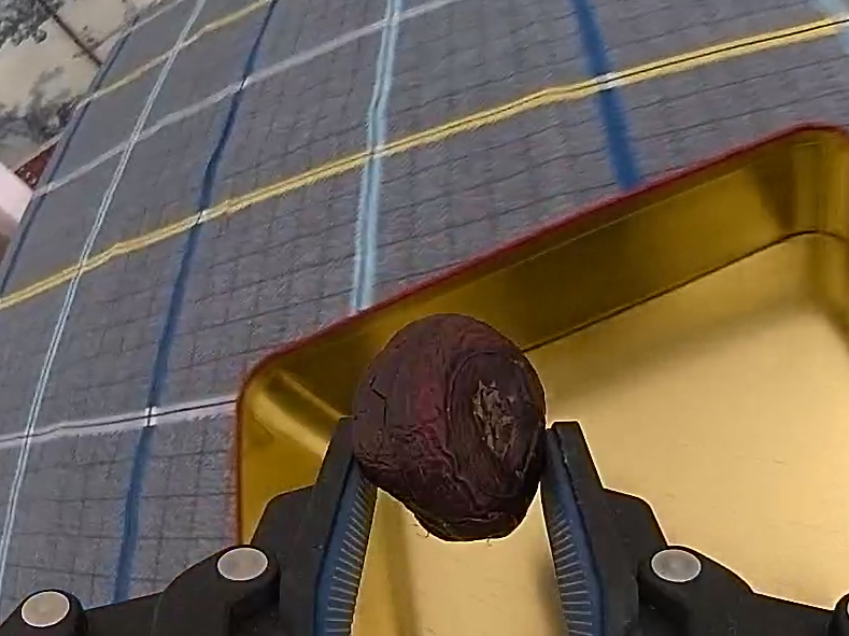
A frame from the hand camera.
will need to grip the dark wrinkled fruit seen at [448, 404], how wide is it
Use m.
0.035
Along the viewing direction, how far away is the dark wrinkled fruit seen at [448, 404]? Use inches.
4.0
